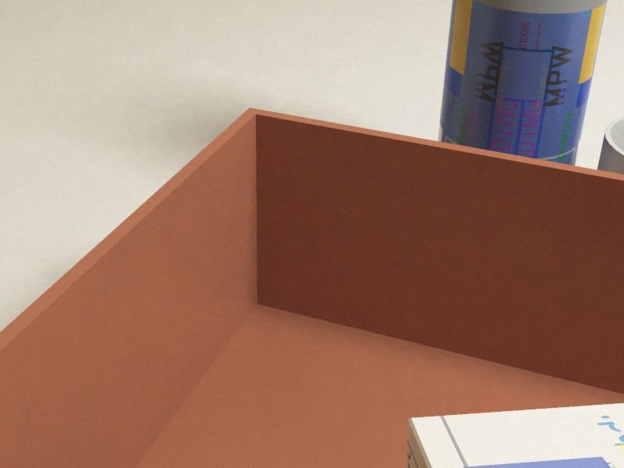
Taking 200 mm as the threshold, is the spot at pixel (538, 214) beyond it from the camera?
Yep

Would you say the spot at pixel (217, 288) lies more than 810 mm from where the camera is?
Nope

Taking depth into account, what's the distance between the spot at pixel (538, 214) and the spot at pixel (398, 147) (mm)? Number only.
73

Which is nearest the camera out of the spot at pixel (476, 17) and the spot at pixel (551, 462)?
spot at pixel (551, 462)

How far is the spot at pixel (615, 398) from where the picture was taken (mm)? Number only.
463

